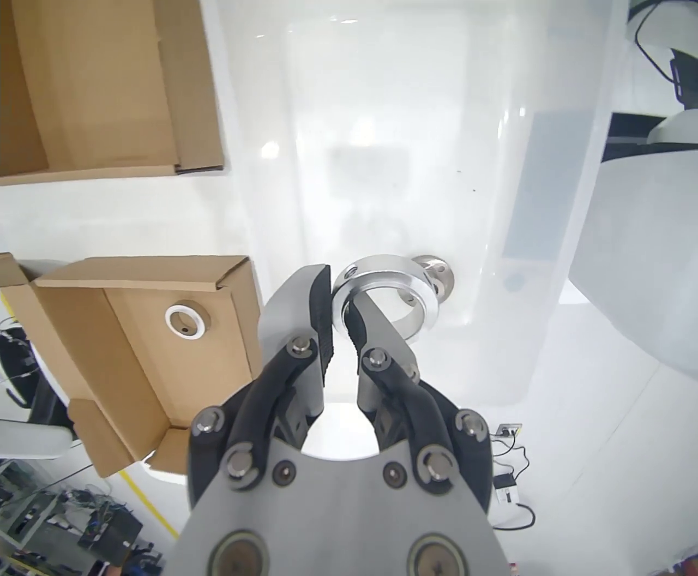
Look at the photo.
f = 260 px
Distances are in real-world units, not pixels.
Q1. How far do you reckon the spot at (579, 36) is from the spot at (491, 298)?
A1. roughly 22.3 cm

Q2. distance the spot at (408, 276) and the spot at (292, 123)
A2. roughly 18.4 cm

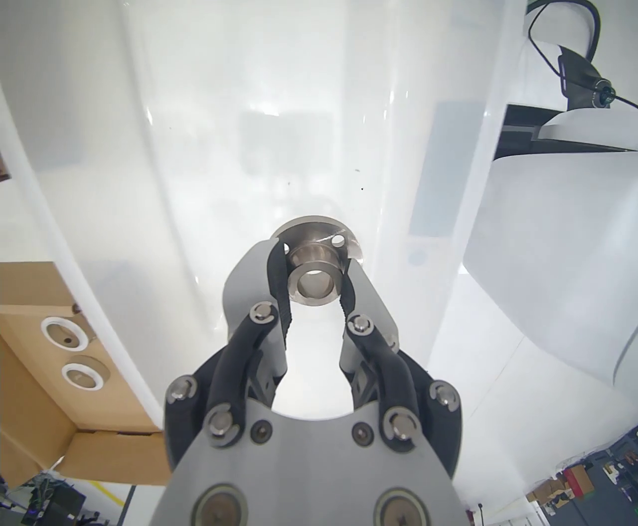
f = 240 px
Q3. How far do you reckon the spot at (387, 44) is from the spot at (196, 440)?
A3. roughly 22.4 cm

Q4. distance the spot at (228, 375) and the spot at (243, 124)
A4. roughly 16.5 cm

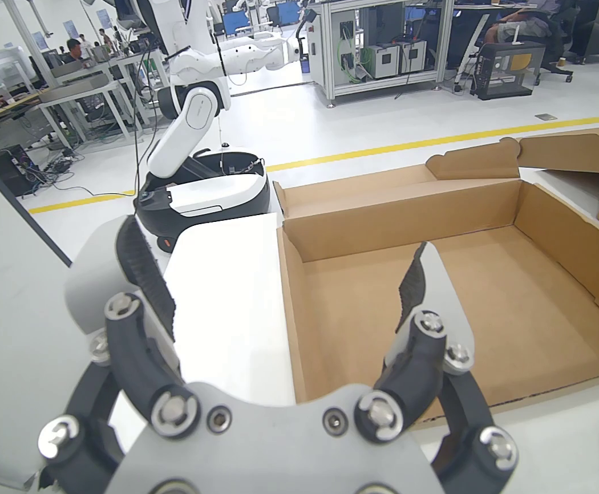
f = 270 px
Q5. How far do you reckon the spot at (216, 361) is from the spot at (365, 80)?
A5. roughly 328.3 cm

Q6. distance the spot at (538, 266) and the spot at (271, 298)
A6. roughly 31.8 cm

